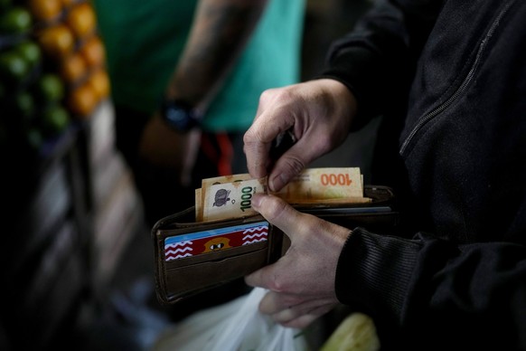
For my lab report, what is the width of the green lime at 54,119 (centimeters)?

5 cm

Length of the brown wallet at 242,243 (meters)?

0.22 m

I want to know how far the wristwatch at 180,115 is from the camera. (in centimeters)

104 cm

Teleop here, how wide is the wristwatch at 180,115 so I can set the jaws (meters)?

0.04 m

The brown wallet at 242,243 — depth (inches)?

27 in

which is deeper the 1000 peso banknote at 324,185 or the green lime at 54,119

the green lime

